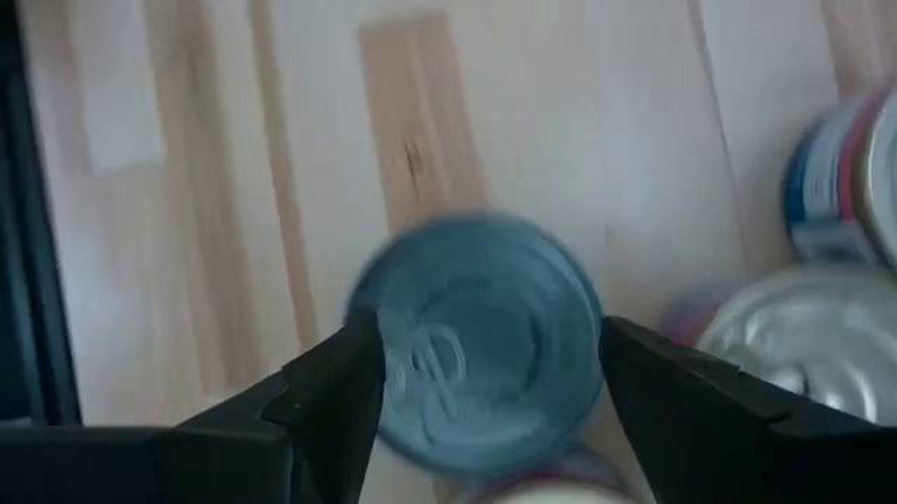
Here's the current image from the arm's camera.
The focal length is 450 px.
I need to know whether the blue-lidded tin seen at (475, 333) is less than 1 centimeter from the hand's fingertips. no
